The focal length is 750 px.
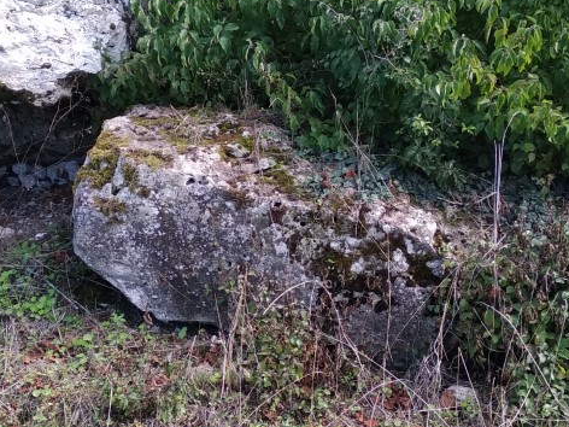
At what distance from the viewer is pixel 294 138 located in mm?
4808

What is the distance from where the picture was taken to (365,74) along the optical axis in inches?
176

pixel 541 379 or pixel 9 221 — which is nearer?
pixel 541 379

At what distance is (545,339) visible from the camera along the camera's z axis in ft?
13.2

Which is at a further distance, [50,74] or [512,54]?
[50,74]

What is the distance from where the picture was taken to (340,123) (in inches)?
187

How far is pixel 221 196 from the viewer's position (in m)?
4.29

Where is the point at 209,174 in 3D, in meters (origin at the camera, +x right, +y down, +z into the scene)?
(-0.44, -0.23, 4.37)

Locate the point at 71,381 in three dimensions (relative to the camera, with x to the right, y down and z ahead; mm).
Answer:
(-1145, 906, 4038)

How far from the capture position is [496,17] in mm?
4216

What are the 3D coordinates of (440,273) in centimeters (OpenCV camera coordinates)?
(88, 34, 423)

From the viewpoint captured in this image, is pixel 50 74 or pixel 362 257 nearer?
pixel 362 257

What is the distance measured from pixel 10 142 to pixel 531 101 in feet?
12.2

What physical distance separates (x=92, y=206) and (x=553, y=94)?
2.82m

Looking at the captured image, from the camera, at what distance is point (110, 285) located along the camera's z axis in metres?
4.74

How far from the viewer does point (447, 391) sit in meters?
4.15

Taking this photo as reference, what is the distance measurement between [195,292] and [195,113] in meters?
1.29

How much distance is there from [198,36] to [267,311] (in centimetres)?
188

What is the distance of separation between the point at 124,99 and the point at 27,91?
660 millimetres

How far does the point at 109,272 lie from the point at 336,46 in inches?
76.4

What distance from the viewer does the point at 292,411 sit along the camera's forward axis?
3.98 metres
